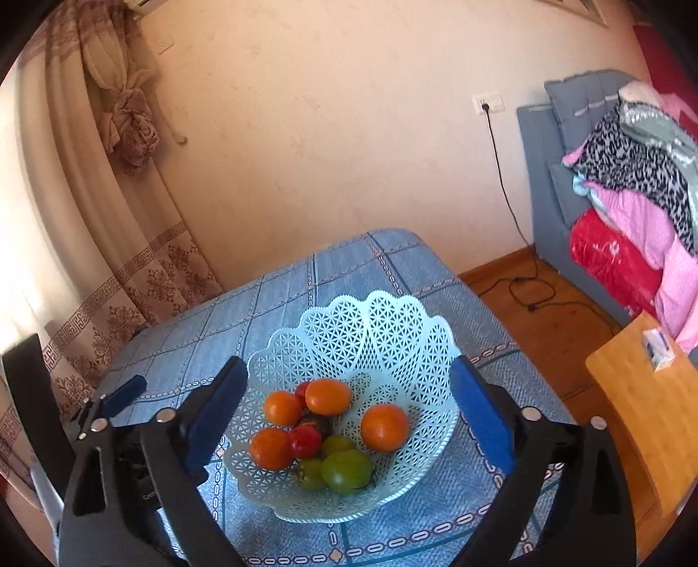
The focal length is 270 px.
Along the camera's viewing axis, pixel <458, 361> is 10.7 cm out.
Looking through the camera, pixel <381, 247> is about 47.2 cm away.
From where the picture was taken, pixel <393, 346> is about 25.2 cm away.
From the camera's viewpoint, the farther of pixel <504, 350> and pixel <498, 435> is pixel <504, 350>.
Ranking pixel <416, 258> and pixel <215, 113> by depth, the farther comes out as pixel <215, 113>.
